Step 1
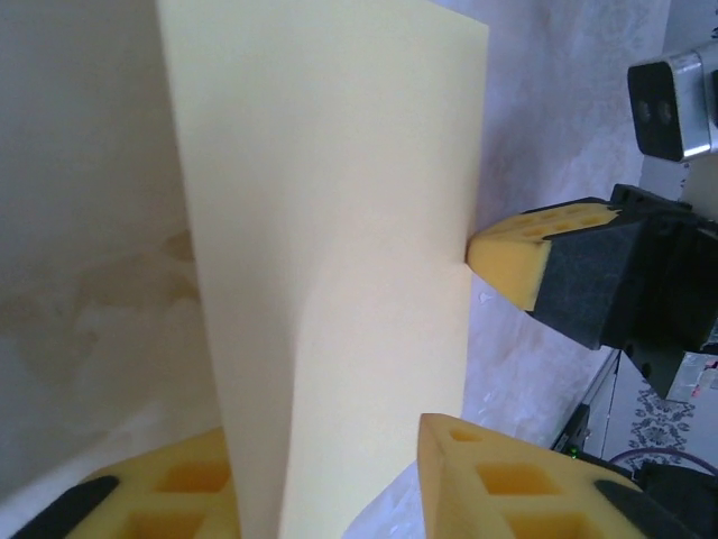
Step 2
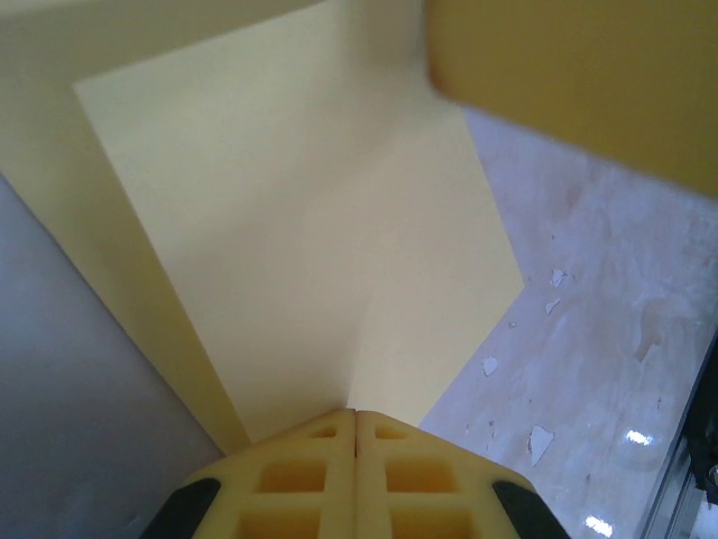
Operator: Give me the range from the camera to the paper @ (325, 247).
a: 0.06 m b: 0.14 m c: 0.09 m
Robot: c: 0.09 m
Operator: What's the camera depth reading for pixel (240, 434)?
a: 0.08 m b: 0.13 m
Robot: a: 0.08 m
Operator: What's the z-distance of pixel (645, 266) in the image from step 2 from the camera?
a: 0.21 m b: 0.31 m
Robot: a: 0.21 m
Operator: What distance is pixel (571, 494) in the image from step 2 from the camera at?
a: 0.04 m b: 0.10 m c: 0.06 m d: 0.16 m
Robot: d: 0.16 m
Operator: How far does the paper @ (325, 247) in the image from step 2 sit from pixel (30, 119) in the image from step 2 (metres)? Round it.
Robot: 0.05 m
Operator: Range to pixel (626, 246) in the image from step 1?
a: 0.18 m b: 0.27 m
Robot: a: 0.18 m
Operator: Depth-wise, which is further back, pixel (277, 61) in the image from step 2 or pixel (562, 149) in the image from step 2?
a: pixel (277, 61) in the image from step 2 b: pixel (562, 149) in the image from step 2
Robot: b: pixel (562, 149) in the image from step 2
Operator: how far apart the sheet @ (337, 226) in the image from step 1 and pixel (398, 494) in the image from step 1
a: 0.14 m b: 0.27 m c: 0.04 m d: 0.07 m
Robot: a: 0.14 m
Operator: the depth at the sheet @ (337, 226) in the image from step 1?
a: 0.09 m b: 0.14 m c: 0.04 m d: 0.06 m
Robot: b: 0.14 m
